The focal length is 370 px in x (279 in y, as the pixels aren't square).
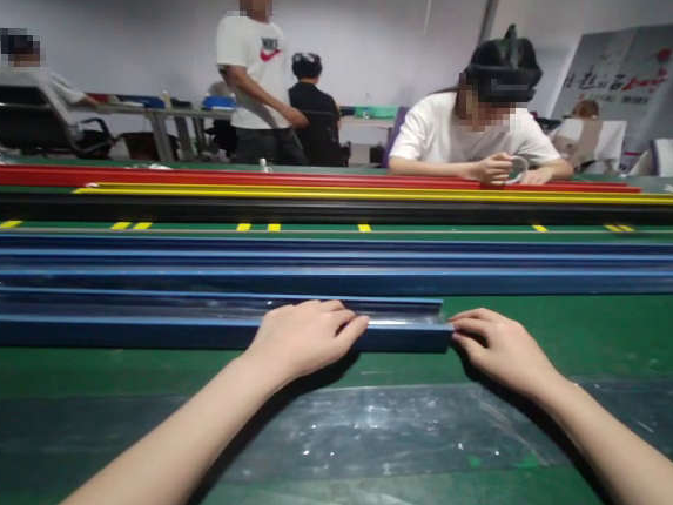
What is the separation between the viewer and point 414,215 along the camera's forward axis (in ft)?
2.567

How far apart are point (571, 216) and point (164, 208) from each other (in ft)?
2.939

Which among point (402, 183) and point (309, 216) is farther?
point (402, 183)

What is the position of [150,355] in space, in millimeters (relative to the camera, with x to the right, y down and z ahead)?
(-182, 135, 390)

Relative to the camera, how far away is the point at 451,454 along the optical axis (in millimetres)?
266

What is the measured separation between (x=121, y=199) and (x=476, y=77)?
3.093ft

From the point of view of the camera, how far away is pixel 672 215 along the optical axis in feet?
2.938

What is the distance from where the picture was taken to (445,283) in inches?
18.77

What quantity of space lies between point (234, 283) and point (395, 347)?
21.2 centimetres

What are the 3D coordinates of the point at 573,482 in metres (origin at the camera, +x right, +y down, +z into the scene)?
(0.170, 0.220, 0.247)

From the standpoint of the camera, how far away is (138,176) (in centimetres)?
92.5

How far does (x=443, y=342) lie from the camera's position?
37.4cm

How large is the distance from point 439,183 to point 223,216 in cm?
53.2

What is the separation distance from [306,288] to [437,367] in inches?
7.71

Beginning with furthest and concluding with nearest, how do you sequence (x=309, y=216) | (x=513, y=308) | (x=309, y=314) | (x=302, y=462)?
(x=309, y=216), (x=513, y=308), (x=309, y=314), (x=302, y=462)

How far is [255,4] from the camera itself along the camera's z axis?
1747mm

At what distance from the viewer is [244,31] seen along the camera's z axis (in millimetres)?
1869

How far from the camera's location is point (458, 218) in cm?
78.8

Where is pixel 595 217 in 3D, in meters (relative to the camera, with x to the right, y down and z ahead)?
(0.627, -0.115, 0.839)

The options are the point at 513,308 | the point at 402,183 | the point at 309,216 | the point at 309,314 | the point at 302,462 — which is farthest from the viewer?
the point at 402,183

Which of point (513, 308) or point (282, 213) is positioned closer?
point (513, 308)

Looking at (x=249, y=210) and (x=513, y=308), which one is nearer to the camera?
(x=513, y=308)

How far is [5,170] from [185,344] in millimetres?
958
